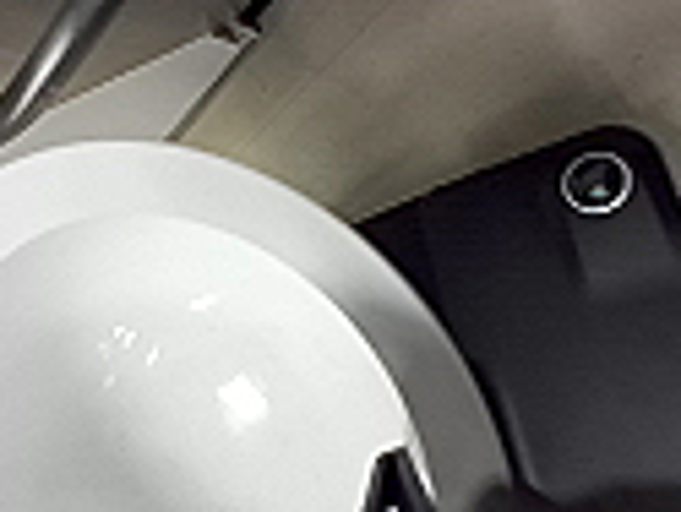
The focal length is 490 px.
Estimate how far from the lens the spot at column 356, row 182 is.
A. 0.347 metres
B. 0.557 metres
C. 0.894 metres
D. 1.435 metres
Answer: C.
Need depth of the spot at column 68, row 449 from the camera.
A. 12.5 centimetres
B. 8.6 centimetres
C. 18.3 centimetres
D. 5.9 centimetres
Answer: C.
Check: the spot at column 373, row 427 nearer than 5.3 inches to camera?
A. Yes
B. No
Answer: B.
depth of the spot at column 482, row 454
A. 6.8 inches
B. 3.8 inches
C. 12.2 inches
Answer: A.
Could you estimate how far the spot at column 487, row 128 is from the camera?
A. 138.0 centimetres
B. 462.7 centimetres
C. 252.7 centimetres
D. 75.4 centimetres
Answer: D.
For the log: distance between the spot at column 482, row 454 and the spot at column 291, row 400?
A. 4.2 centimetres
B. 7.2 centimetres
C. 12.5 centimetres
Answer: B.
